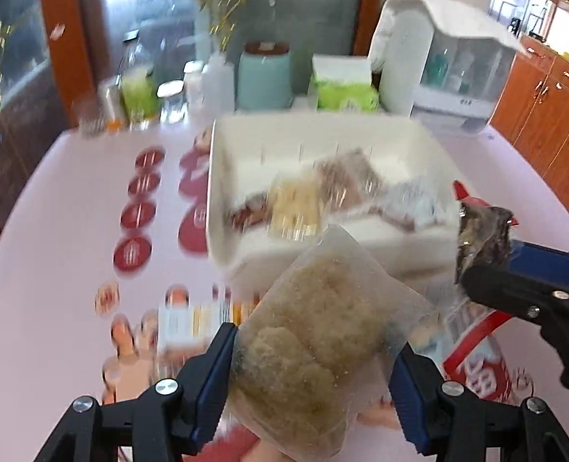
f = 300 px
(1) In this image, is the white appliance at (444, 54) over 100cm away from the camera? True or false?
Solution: False.
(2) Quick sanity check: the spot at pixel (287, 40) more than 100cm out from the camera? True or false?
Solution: False.
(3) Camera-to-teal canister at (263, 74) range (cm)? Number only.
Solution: 50.5
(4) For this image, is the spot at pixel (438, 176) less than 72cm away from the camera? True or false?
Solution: True.
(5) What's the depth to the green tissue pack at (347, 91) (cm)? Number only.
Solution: 53.5
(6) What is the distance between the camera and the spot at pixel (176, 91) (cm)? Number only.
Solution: 51.9
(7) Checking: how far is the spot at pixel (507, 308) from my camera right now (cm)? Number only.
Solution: 9.6
